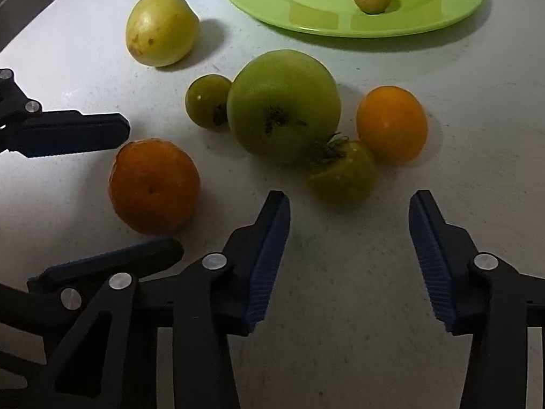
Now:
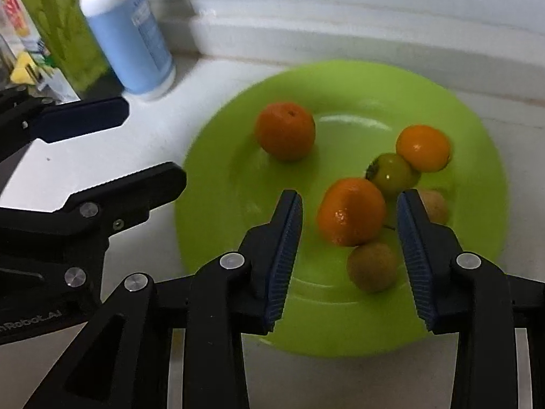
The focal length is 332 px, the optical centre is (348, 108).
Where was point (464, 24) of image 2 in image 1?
out of view
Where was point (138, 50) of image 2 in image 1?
out of view
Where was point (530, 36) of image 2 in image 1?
out of view
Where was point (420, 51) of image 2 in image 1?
out of view
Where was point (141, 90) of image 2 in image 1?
out of view
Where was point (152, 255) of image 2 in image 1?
hidden
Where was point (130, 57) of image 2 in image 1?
out of view
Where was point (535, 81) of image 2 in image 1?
out of view
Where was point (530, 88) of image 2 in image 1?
out of view
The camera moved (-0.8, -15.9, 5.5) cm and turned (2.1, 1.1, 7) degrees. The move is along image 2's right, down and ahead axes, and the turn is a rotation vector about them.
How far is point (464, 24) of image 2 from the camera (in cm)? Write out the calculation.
Same point in image 1: out of view, so can't triangulate
Estimated depth ≈ 24.7 cm
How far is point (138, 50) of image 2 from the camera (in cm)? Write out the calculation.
Same point in image 1: out of view, so can't triangulate
Estimated depth ≈ 24.5 cm
